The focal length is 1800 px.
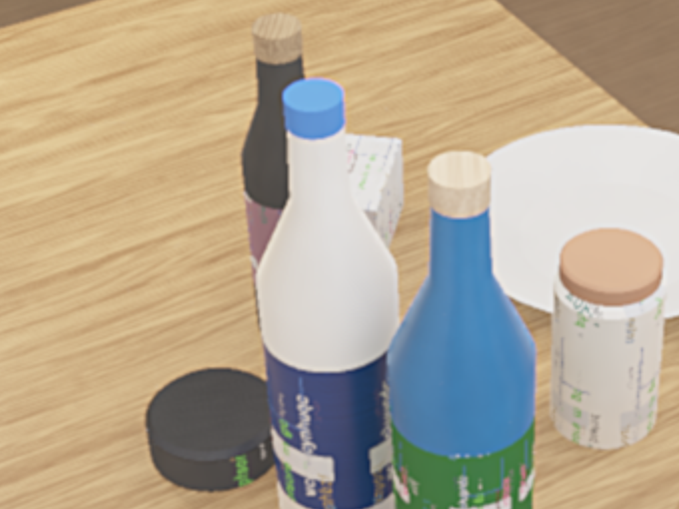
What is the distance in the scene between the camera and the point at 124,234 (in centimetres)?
131.7

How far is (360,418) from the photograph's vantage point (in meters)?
0.986

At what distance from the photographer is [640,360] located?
106.7 cm

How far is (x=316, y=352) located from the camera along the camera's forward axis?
95.3cm

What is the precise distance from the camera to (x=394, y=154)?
4.188 feet

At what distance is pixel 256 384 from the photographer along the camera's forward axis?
112.8 centimetres

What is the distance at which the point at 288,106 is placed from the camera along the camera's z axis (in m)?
0.892

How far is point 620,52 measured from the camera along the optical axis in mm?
2672

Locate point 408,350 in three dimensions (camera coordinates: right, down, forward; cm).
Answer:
(3.4, 4.8, 89.2)

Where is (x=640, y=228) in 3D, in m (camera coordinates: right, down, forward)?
(0.216, -0.019, 1.284)
